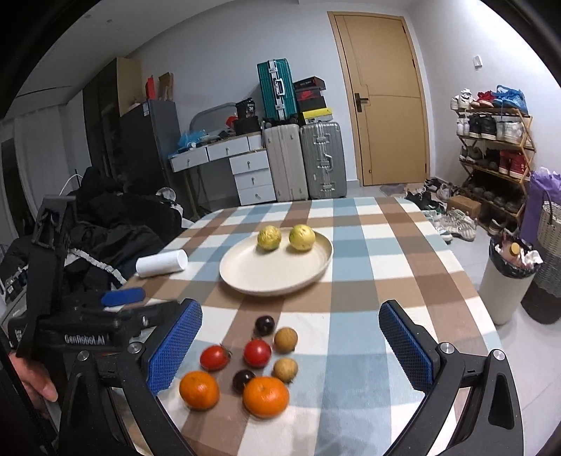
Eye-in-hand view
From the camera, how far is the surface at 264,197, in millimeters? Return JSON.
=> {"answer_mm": 1951}
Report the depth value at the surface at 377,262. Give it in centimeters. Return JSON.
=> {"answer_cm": 34}
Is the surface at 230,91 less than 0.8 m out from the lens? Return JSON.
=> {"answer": false}
